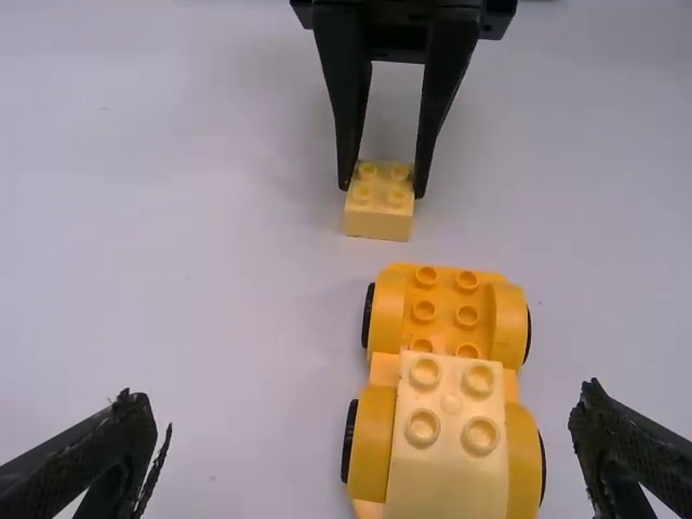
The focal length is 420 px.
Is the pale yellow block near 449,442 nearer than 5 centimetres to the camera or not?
no
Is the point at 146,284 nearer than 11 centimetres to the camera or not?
no
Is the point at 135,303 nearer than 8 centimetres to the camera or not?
no
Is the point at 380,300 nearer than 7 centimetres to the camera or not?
no
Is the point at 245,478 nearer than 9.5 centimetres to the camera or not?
no
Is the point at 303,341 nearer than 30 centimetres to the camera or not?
yes
